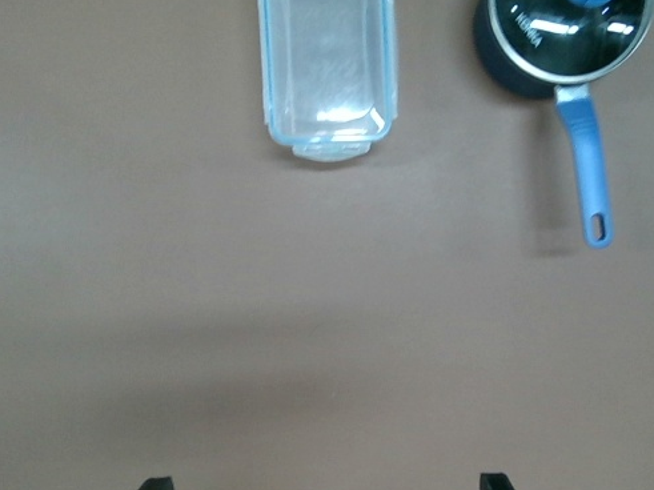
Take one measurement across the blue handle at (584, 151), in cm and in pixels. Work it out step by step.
True size ≈ 17.3 cm
Opposite edges: (571, 86), (605, 247)
Size in the image = √((605 − 571)² + (247 − 86)²) = 165 px
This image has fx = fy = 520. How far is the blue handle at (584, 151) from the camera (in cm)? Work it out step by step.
Depth = focal length × true size / size in the image = 520 × 17.3 / 165 = 54.5 cm
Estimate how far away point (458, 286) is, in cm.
63.6
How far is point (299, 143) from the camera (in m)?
0.54
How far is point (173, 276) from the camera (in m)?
0.62
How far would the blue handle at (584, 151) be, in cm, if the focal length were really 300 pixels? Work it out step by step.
Depth = focal length × true size / size in the image = 300 × 17.3 / 165 = 31.5 cm
